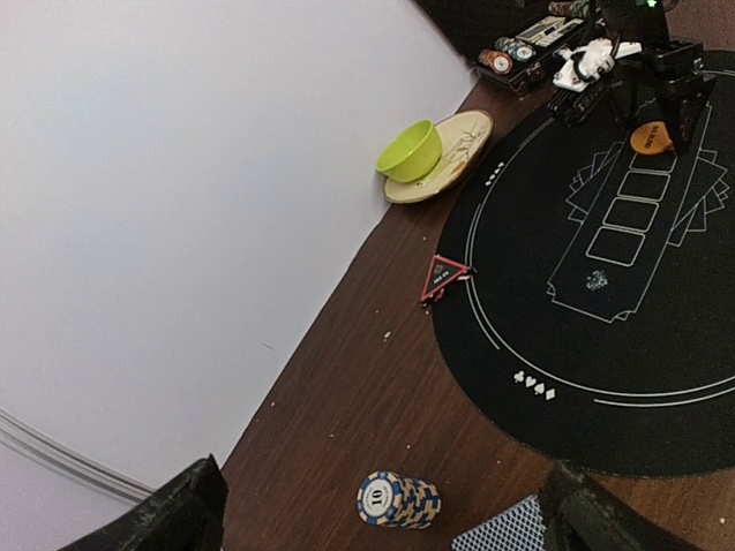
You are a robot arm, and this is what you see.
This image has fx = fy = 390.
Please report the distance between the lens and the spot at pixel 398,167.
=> 21.5 inches
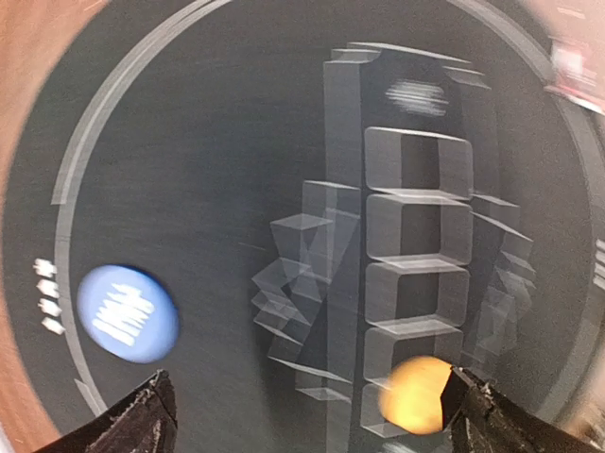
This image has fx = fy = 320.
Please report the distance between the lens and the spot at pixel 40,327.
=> 5.3 inches
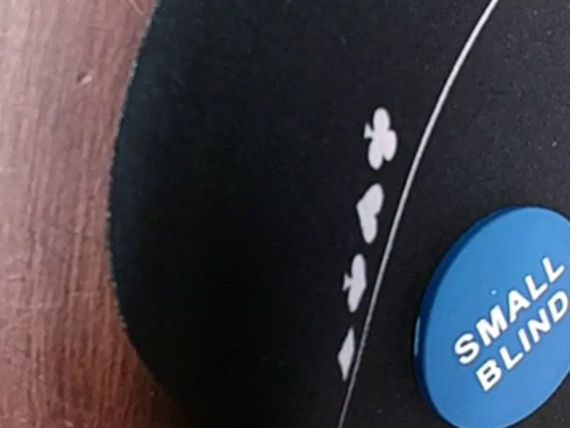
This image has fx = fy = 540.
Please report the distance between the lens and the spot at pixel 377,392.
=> 3.7 inches
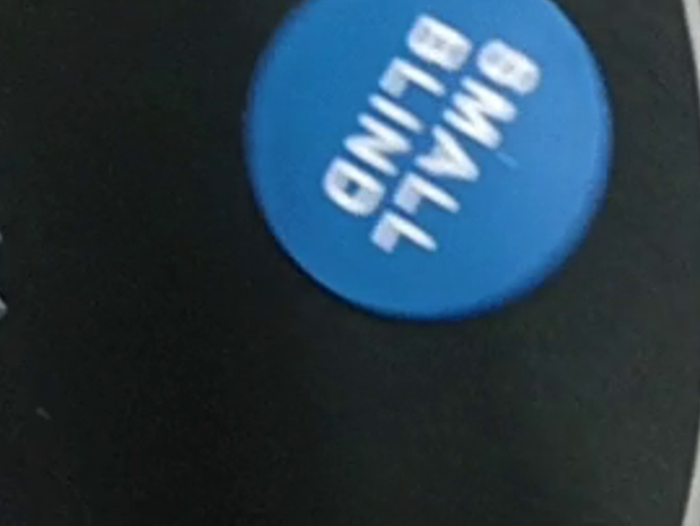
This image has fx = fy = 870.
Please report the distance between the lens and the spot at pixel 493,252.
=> 4.4 inches
